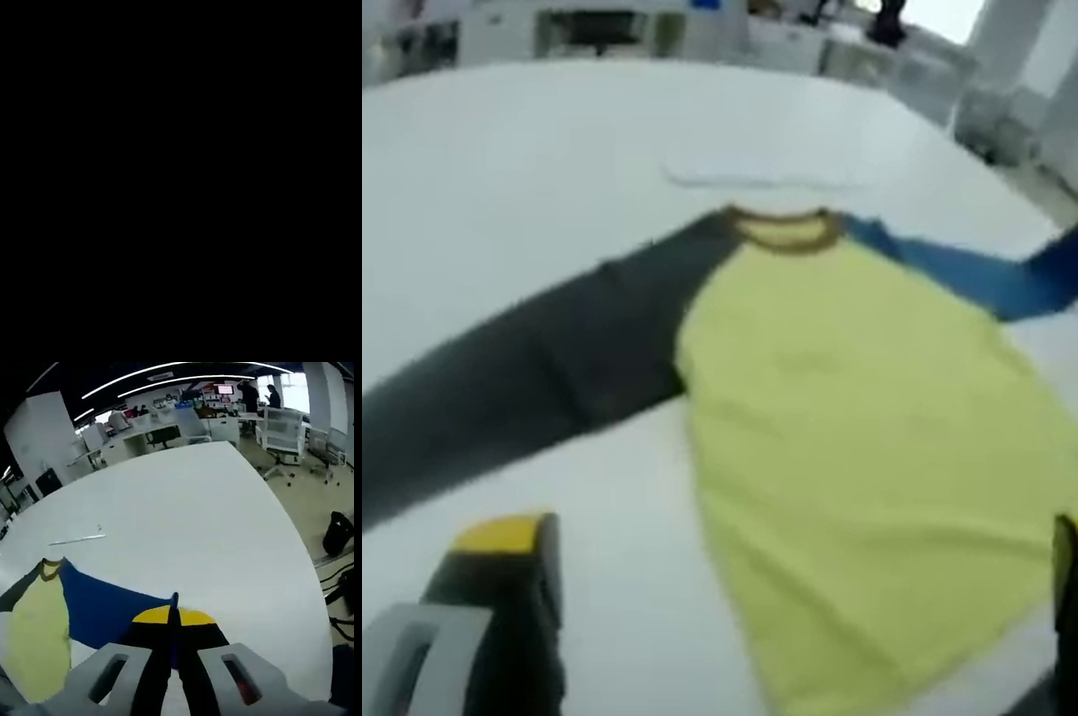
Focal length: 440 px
Prompt: Work out how far the thin pale strip seen at (x=756, y=174) is from the camera's viewpoint.
A. 279 millimetres
B. 531 millimetres
Response: B.

Prompt: Is the brown collar seen at (x=787, y=231) less than 990 millimetres from the camera?
A. No
B. Yes
Response: B.

Prompt: How far back from the lens is the big white rounded table seen at (x=432, y=241)?
A. 46 millimetres
B. 180 millimetres
C. 91 millimetres
D. 358 millimetres
Response: D.

Prompt: distance camera the surface at (x=574, y=378)
A. 294 millimetres
B. 172 millimetres
Response: A.

Prompt: depth from camera for the surface at (x=647, y=70)
A. 3250 millimetres
B. 1265 millimetres
C. 789 millimetres
D. 2028 millimetres
Response: C.

Prompt: What depth does the camera see the surface at (x=785, y=49) at?
A. 1975 millimetres
B. 472 millimetres
C. 965 millimetres
Response: A.

Prompt: What margin of depth does the surface at (x=512, y=346) have over the surface at (x=831, y=677)?
A. 112 millimetres
B. 419 millimetres
C. 58 millimetres
D. 217 millimetres
Response: A.

Prompt: How far does the camera sit from the surface at (x=955, y=565)?
A. 237 millimetres
B. 113 millimetres
Response: A.

